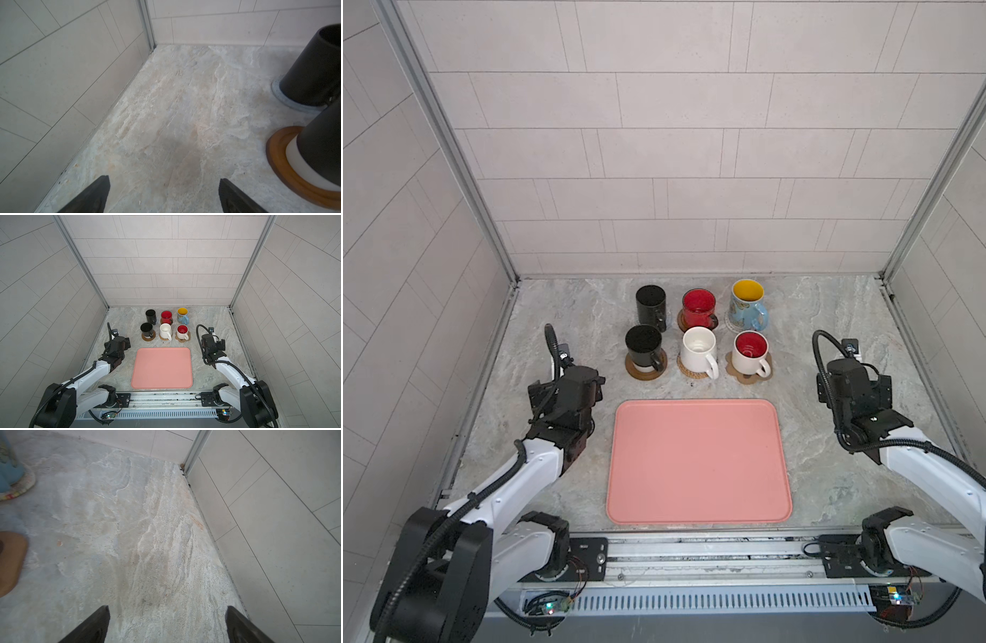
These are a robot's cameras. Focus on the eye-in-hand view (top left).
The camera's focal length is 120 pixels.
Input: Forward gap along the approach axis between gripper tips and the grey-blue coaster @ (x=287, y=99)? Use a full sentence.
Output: The fingertips would come level with the grey-blue coaster @ (x=287, y=99) after a forward move of 0.164 metres.
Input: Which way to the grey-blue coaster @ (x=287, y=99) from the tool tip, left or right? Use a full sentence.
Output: To bring the tool in line with the grey-blue coaster @ (x=287, y=99), nudge it right.
